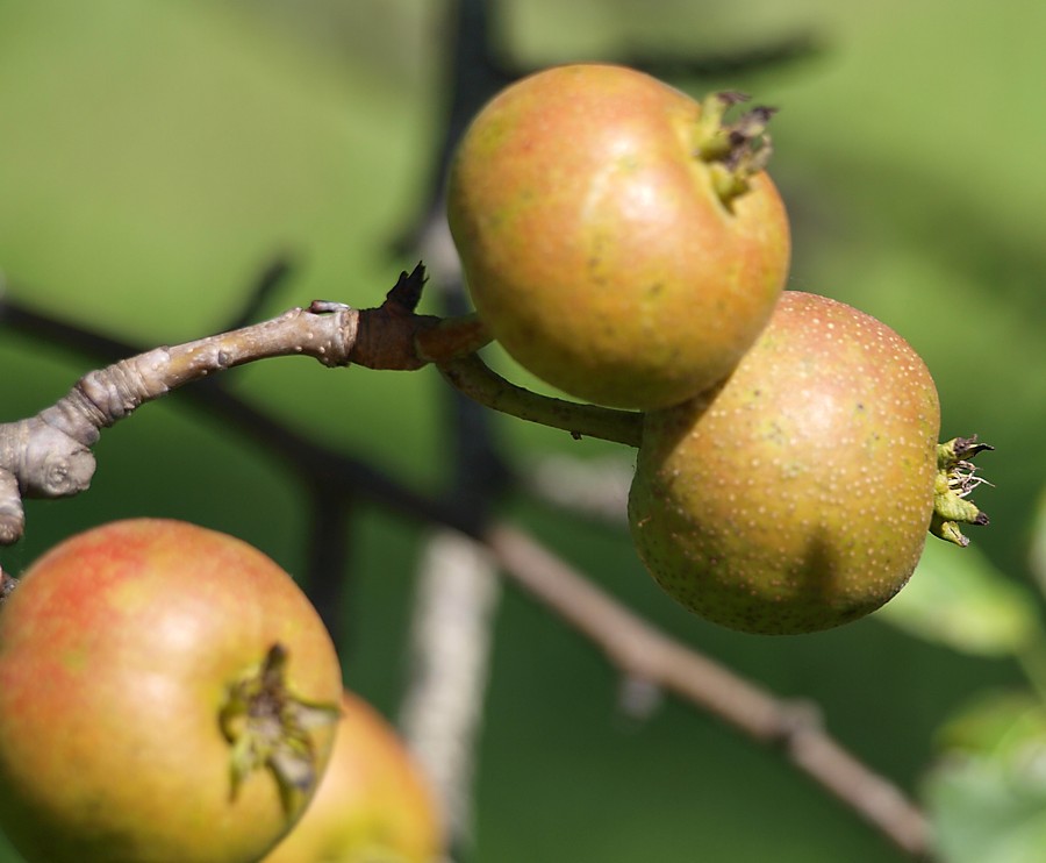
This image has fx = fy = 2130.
Q: What depth does the camera see the dried calyx located at x=273, y=729 at? Answer in cm.
A: 12.2 cm
Q: Please tell me how long the green fruit stem located at x=541, y=405 is. Answer in cm.
A: 1.2 cm
Q: Report the point-to-point distance between the green fruit stem located at x=541, y=405 and the dried calyx located at x=273, y=729. Answer in cm.
A: 2.4 cm
